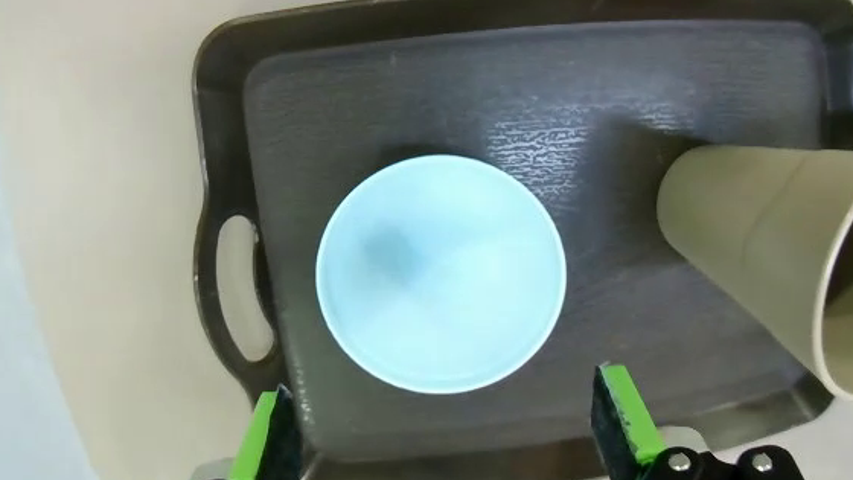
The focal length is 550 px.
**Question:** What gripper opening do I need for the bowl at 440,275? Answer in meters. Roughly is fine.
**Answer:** ~0.11 meters

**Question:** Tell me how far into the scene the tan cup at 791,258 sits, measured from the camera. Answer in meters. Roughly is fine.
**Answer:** ~0.15 meters

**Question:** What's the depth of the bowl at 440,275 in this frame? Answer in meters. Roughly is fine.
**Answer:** ~0.28 meters

